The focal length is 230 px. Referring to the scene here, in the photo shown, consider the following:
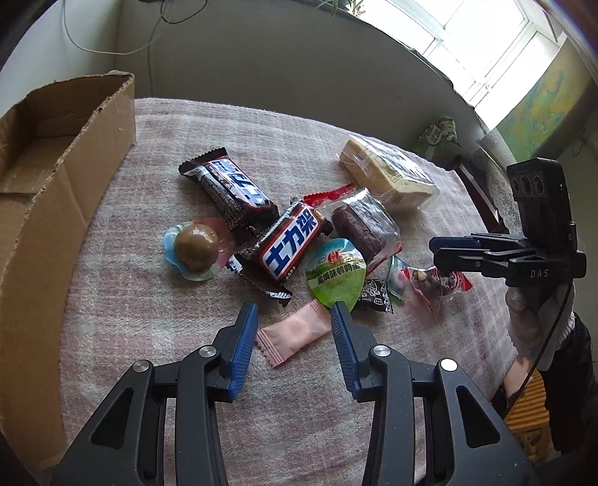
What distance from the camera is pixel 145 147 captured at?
15.2 cm

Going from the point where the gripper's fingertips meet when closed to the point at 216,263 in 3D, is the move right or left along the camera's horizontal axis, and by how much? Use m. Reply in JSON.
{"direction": "left", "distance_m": 0.047}

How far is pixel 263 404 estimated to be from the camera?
4.03 inches

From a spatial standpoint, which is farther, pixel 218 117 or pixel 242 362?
pixel 218 117

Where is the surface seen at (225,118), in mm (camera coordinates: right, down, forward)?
(-72, -136, 206)

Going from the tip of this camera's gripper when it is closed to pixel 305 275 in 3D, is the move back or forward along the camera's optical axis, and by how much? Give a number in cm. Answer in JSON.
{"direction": "forward", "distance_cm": 2.5}

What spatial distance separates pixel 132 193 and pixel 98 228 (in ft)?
0.118

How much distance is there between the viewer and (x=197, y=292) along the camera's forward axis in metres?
0.122

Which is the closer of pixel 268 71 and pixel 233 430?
pixel 233 430

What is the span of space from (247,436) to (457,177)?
56.5 centimetres

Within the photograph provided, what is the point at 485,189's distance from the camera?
0.893 metres

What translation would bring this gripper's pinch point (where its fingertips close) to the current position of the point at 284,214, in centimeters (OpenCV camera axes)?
(-0.6, -5.7, 1.9)

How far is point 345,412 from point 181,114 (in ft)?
0.951

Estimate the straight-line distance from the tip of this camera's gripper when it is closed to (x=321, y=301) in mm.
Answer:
21

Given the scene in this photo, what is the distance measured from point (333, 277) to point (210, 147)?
14.8 centimetres

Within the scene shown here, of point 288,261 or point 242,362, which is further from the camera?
point 288,261

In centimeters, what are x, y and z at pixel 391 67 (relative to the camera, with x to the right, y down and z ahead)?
(30.8, -57.6, 51.3)

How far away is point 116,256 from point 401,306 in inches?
8.31

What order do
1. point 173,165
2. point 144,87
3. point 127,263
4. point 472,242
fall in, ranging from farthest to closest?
1. point 144,87
2. point 472,242
3. point 173,165
4. point 127,263

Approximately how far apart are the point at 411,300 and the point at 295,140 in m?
0.197

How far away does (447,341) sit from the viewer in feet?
0.570

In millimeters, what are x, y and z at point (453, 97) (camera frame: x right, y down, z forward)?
(645, -613, 613)

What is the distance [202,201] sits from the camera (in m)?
0.151

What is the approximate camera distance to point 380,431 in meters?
0.042

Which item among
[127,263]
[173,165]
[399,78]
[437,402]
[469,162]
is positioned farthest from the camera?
[469,162]

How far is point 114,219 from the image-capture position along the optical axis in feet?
0.387

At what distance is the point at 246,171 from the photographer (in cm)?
17.9
